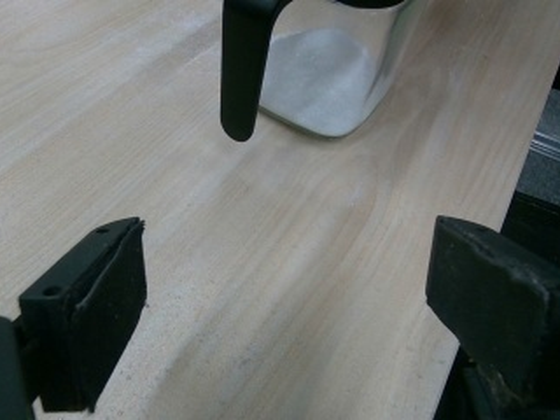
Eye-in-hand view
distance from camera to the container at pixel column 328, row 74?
6 inches.
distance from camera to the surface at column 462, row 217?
7 inches.
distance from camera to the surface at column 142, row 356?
5 inches.
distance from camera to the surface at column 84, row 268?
3 inches.
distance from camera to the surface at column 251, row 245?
6 inches.
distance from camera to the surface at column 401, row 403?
5 inches.
